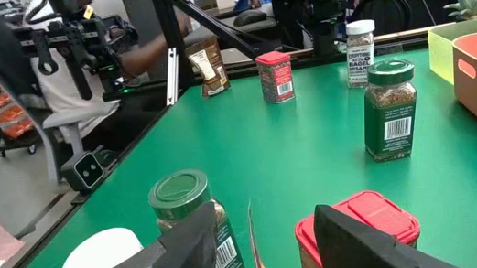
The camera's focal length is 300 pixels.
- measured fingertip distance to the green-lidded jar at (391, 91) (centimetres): 26.1
